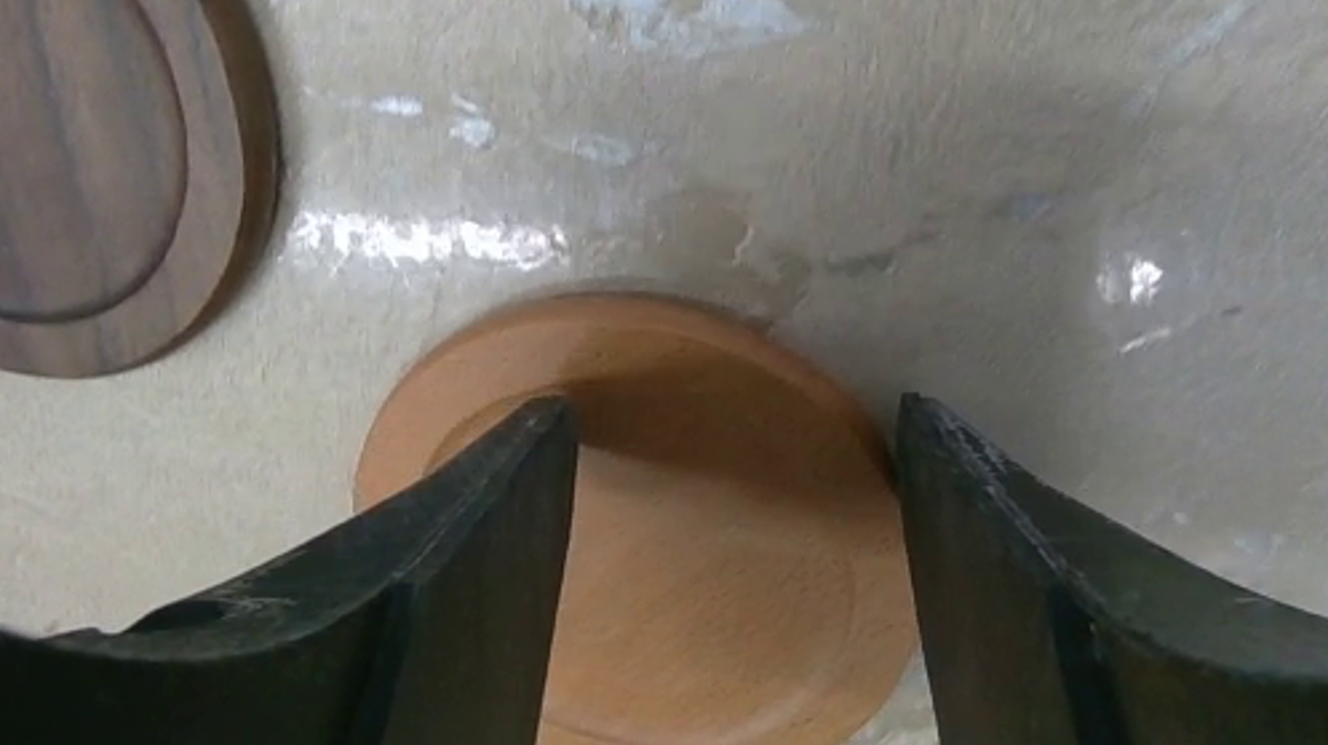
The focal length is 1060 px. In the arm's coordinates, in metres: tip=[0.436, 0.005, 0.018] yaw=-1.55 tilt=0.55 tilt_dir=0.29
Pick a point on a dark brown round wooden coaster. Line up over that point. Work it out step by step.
Dark brown round wooden coaster: at (70, 116)
Spot straight below the gripper: (733, 418)
Error right in the picture ~ -0.094 m
Error up in the picture ~ 0.042 m
Picture right, in the arm's axes = (cos(yaw), sin(yaw)) = (cos(-1.55), sin(-1.55)) = (0.021, -1.000)
Picture up, in the arm's axes = (-sin(yaw), cos(yaw)) = (1.000, 0.021)
Move = error right * picture right + error up * picture up = -0.094 * (0.021, -1.000) + 0.042 * (1.000, 0.021) = (0.040, 0.095) m
Target = tip + move = (0.436, 0.005) + (0.040, 0.095) = (0.476, 0.100) m
Distance to move = sqrt(0.040**2 + 0.095**2) = 0.103 m
Lined up already (within 0.02 m)? 0.103 >= 0.02, so no
